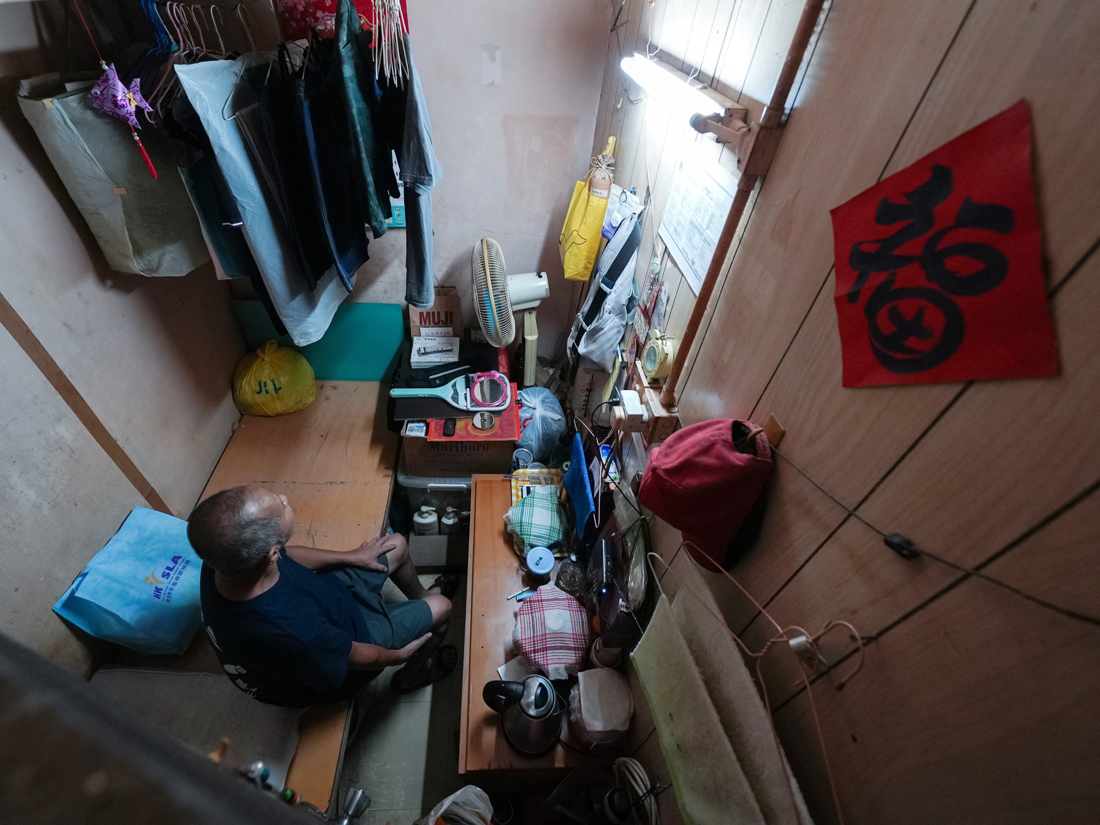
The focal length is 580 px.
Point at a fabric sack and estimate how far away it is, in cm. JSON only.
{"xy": [116, 180], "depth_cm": 130.5}
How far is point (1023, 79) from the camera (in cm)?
62.1
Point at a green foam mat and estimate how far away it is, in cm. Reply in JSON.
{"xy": [342, 339], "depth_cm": 222.2}
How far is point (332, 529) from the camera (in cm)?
180.3
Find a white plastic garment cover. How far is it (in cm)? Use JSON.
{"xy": [253, 202], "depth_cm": 137.8}
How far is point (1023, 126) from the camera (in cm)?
61.6
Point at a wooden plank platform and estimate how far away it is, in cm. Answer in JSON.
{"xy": [492, 636], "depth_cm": 157.6}
